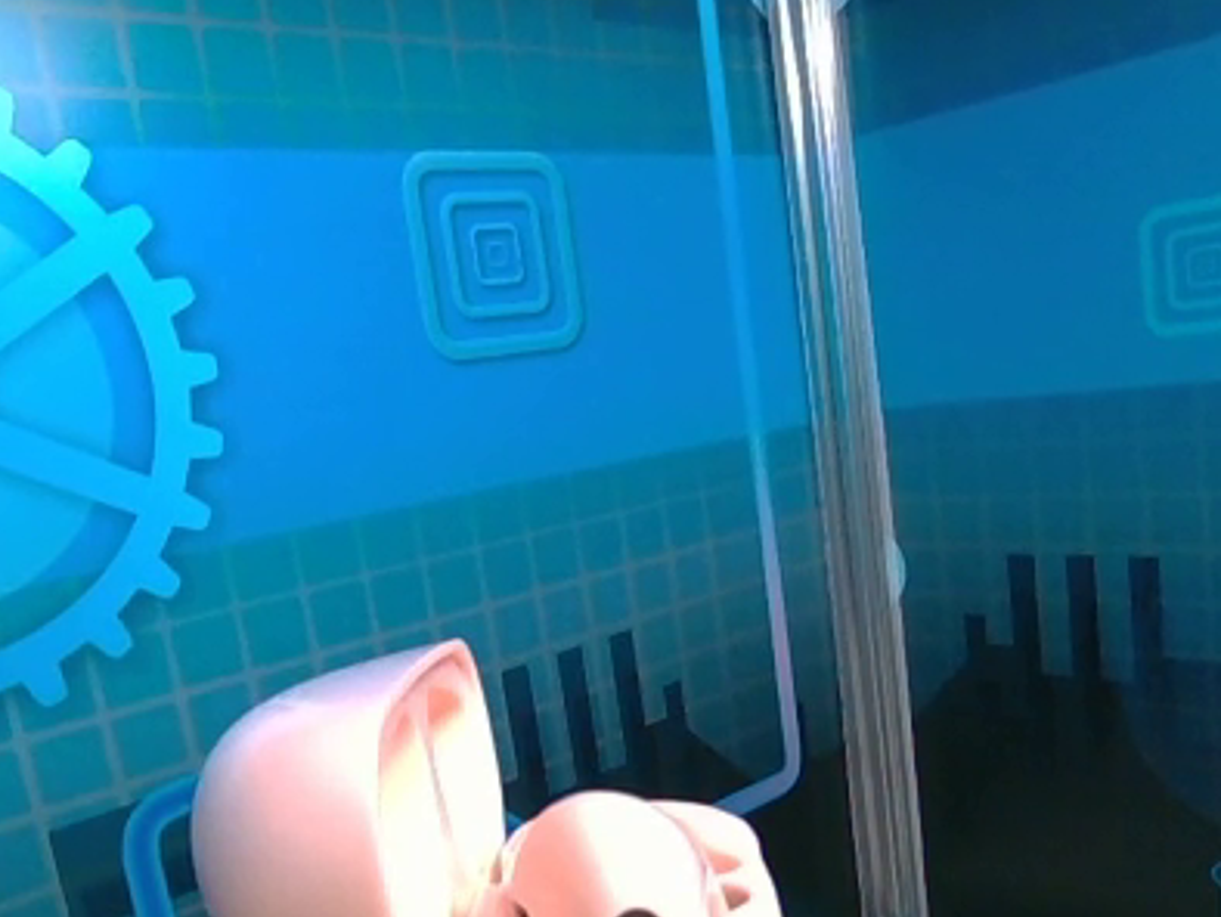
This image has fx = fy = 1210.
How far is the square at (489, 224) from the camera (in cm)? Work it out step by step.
True span ≈ 11.5 cm
Edges: (479, 151), (508, 354)
Span in the image = √((508 − 479)² + (354 − 151)²) = 205 px
Distance = focal length × true span ÷ span in the image = 1210 × 11.5 ÷ 205 = 67.9 cm
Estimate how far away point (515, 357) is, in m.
0.714
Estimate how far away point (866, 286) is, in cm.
86.1
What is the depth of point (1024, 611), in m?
0.837
